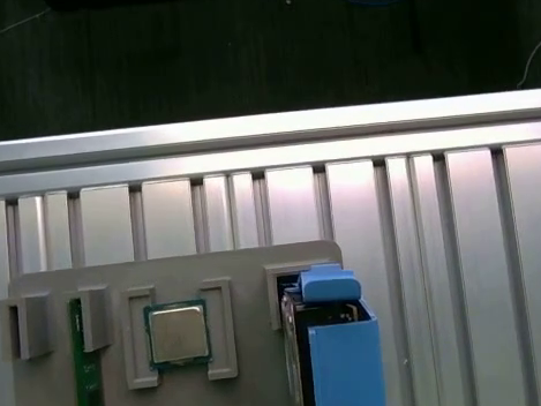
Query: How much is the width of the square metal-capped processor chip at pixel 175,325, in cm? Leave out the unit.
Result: 3.5
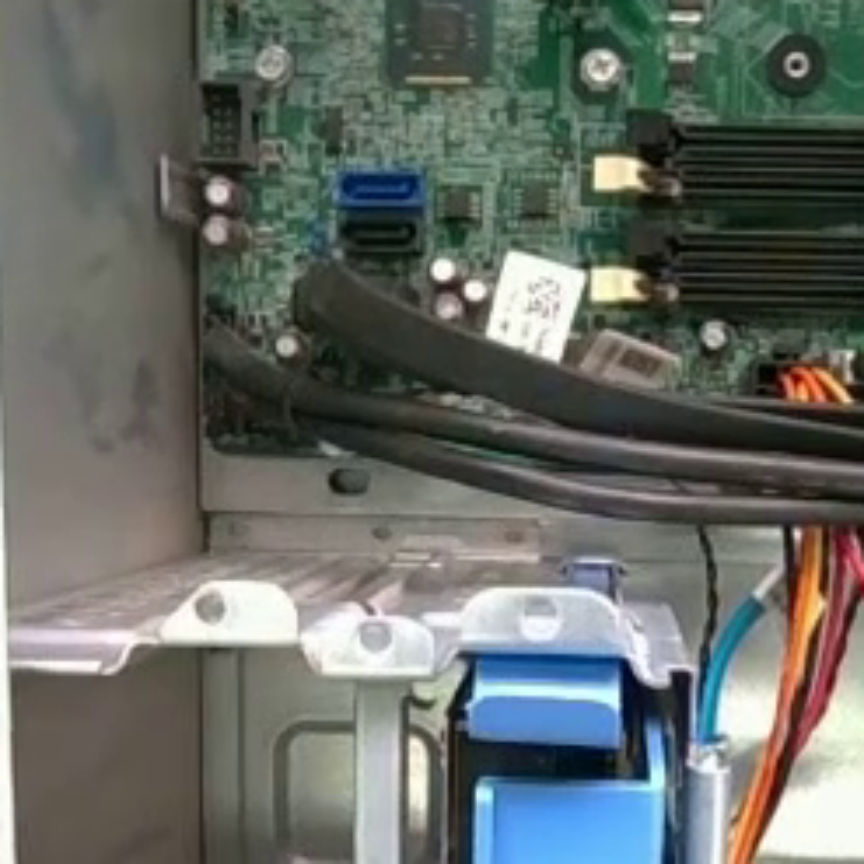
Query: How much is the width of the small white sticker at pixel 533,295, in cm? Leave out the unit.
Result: 1.3
